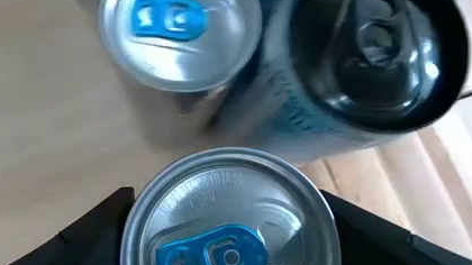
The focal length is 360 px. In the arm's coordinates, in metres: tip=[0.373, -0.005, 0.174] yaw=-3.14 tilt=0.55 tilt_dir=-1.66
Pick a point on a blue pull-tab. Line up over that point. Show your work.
Blue pull-tab: pixel (214, 263)
Spot straight below the gripper: (231, 201)
Gap right in the picture ~ -0.008 m
Gap up in the picture ~ -0.014 m
Picture right, in the arm's axes = (cos(yaw), sin(yaw)) = (cos(-3.14), sin(-3.14)) = (-1.000, -0.002)
Picture up, in the arm's axes = (-sin(yaw), cos(yaw)) = (0.002, -1.000)
Move = gap right * picture right + gap up * picture up = -0.008 * (-1.000, -0.002) + (-0.014) * (0.002, -1.000) = (0.008, 0.014) m
Target = tip + move = (0.373, -0.005) + (0.008, 0.014) = (0.381, 0.009) m
Length of the move = sqrt(0.008**2 + 0.014**2) = 0.016 m
Lined up already (within 0.02 m)? 0.016 < 0.02, so yes
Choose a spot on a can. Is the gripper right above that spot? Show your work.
Can: pixel (181, 17)
Spot straight below the gripper: (231, 201)
Gap right in the picture ~ -0.016 m
Gap up in the picture ~ 0.059 m
Picture right, in the arm's axes = (cos(yaw), sin(yaw)) = (cos(-3.14), sin(-3.14)) = (-1.000, -0.002)
Picture up, in the arm's axes = (-sin(yaw), cos(yaw)) = (0.002, -1.000)
Move = gap right * picture right + gap up * picture up = -0.016 * (-1.000, -0.002) + 0.059 * (0.002, -1.000) = (0.016, -0.059) m
Target = tip + move = (0.373, -0.005) + (0.016, -0.059) = (0.389, -0.064) m
Length of the move = sqrt(0.016**2 + (-0.059)**2) = 0.061 m
Lined up (within 0.02 m)? 0.061 >= 0.02, so no
